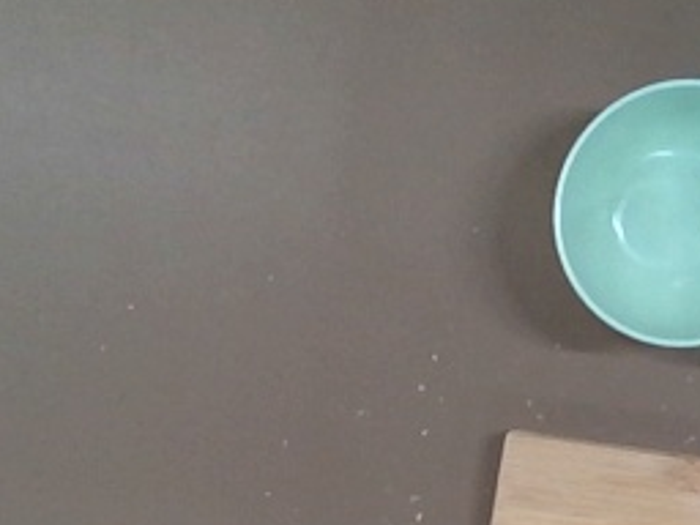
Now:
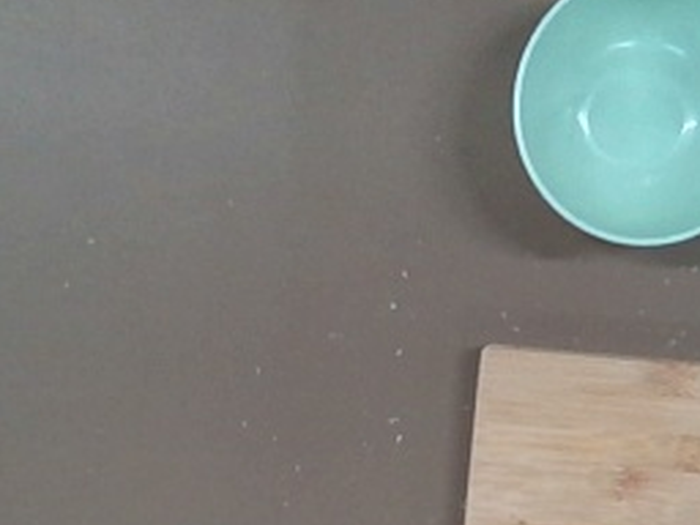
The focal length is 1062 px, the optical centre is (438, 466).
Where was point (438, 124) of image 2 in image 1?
[477, 216]
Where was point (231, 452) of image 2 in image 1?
[252, 520]
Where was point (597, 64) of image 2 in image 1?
[634, 170]
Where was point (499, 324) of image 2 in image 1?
[524, 411]
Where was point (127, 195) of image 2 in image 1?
[169, 265]
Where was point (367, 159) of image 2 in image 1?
[406, 246]
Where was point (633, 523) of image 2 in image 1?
out of view
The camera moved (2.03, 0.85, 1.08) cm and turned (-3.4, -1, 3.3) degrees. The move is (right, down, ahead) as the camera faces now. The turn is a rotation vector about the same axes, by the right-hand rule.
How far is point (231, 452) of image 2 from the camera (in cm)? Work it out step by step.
In image 1: (252, 520)
Lens distortion: small
Without the rotation = (252, 520) rotated by (3.4, 1, -3.3) degrees = (273, 467)
Disparity in x = 273 - 231 = 42 px
Pixels from centre = 273 - 438 = -165 px
Depth = (focal length * move right - pixels from centre * move ahead) / disparity = (1062 * 2.03 - (-165) * 1.08) / 42 = (2155.86 - (-178.2)) / 42 = 2334.06 / 42 = 55.6 cm
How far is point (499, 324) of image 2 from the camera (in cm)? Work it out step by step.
In image 1: (524, 411)
Lens distortion: small
Without the rotation = (524, 411) rotated by (3.4, 1, -3.3) degrees = (538, 342)
Disparity in x = 538 - 499 = 39 px
Pixels from centre = 538 - 438 = 100 px
Depth = (focal length * move right - pixels from centre * move ahead) / disparity = (1062 * 2.03 - 100 * 1.08) / 39 = (2155.86 - 108) / 39 = 2047.86 / 39 = 52.5 cm
